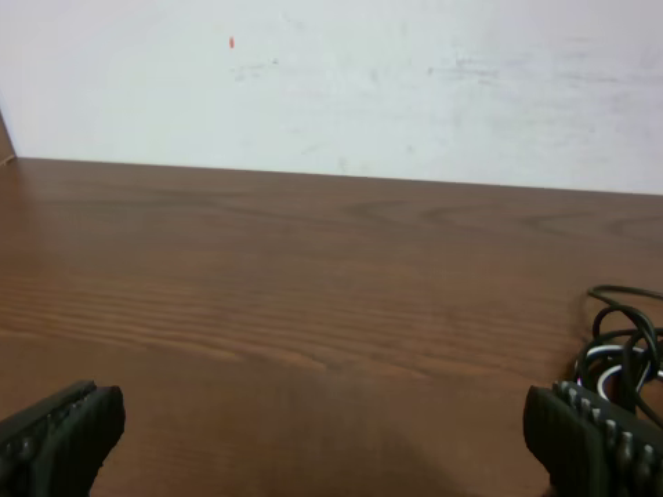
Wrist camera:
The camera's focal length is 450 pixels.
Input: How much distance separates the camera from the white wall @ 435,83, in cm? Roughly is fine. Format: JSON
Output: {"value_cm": 54}
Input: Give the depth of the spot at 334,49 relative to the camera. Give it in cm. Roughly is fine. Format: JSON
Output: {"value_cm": 53}
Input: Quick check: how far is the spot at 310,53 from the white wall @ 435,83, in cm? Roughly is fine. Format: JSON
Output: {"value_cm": 15}
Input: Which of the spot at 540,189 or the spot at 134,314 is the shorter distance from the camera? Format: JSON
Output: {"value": "spot at 134,314"}
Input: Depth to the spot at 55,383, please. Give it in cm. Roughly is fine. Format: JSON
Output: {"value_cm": 30}
